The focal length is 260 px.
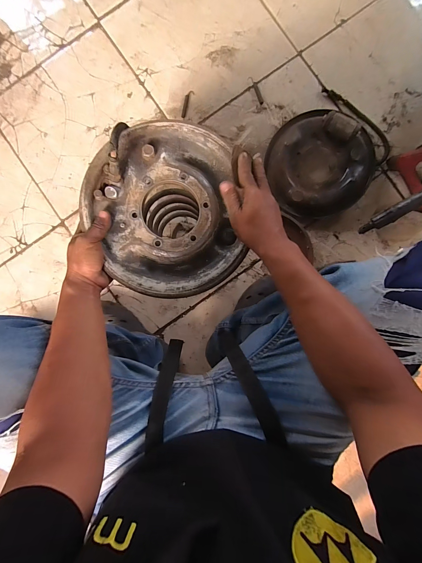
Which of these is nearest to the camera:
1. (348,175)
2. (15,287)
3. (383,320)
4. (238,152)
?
(383,320)

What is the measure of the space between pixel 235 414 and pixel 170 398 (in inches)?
3.72

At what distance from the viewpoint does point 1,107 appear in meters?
0.741

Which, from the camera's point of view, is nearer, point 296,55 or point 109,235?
point 109,235

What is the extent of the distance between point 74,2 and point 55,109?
0.291 m

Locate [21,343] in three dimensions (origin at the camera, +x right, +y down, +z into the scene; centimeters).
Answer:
(-24.4, 8.0, 33.5)

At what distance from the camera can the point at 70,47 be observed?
2.384 ft

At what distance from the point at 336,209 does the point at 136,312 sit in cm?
60.6

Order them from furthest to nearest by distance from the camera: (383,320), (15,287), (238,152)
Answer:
(15,287)
(238,152)
(383,320)

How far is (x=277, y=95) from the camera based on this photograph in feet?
2.339

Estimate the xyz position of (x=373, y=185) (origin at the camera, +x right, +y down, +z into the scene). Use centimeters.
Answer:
(44.7, -26.3, 71.4)

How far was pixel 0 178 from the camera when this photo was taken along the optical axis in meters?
0.743

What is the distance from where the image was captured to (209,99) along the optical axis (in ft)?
2.354

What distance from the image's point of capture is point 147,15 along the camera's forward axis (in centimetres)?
71.8

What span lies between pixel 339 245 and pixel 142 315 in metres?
0.579

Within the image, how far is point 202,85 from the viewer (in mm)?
716

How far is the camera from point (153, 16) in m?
0.718

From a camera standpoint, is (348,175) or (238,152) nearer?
(238,152)

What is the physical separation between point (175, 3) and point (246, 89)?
0.998 feet

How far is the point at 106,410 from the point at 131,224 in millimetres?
267

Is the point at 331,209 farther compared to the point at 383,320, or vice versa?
the point at 331,209

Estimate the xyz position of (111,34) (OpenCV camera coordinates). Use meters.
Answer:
(-0.276, -0.684, 0.718)

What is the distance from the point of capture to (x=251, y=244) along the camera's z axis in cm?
35.9
